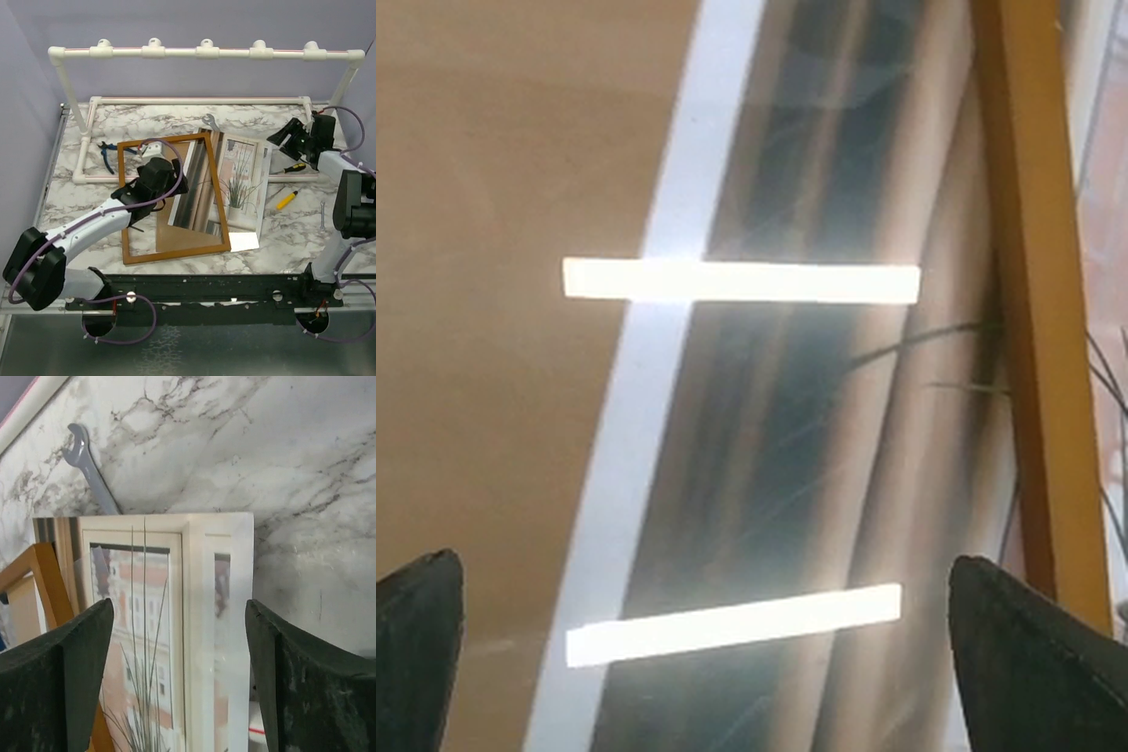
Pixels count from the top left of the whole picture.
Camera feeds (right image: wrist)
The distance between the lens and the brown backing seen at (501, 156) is 0.238 m.
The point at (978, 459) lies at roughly 0.284 m from the camera.
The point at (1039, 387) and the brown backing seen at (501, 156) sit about 0.159 m from each other.
